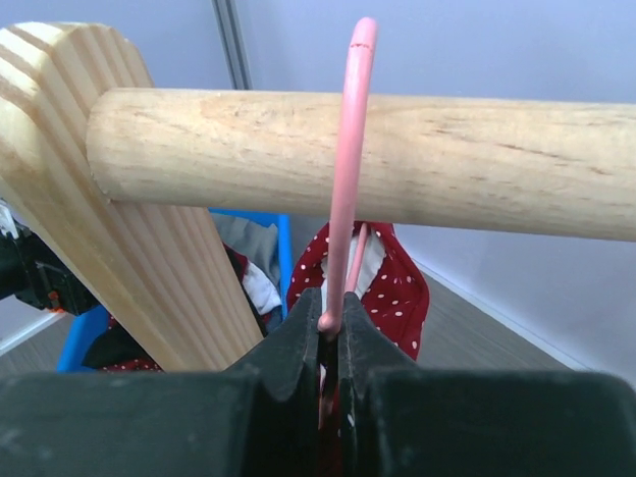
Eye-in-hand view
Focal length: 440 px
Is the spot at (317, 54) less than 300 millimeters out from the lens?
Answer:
nope
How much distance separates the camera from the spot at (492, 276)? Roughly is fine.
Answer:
682 millimeters
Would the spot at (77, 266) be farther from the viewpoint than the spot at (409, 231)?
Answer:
nope
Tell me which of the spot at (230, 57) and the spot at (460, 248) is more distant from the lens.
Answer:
the spot at (230, 57)
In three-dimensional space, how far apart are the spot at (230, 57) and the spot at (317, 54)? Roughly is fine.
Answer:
232 millimeters
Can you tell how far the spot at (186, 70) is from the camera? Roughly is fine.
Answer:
826 millimeters
